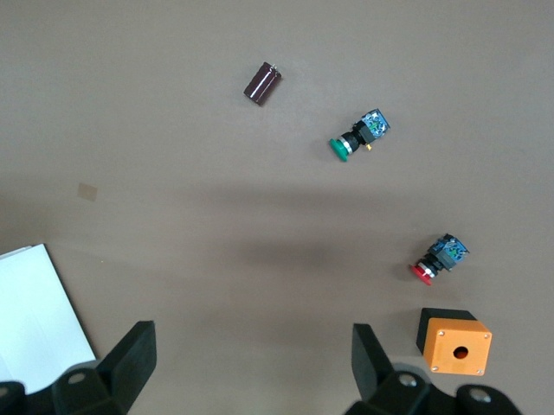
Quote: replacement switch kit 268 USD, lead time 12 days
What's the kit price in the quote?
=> The replacement switch kit is 268 USD.
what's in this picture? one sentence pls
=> A gripper's view of a few small parts, including an orange and black box and a dark cylinder, spread out on a plain surface.
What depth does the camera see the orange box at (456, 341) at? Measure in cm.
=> 47.5 cm.
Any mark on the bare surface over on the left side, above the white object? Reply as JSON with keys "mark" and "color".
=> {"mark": "small squarish patch", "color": "tan"}
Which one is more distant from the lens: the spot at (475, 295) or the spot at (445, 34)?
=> The spot at (475, 295).
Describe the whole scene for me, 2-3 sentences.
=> A plain greyish-beige surface seen from above, with a dark cylinder, two small switch-like parts (one green-ended, one red-ended) and an orange and black box with a round hole. Black gripper fingers come in at the bottom edge, and a white flat-topped object sits at the left.
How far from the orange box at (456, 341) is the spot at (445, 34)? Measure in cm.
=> 42.9 cm.
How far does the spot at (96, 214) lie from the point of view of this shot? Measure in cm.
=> 52.9 cm.
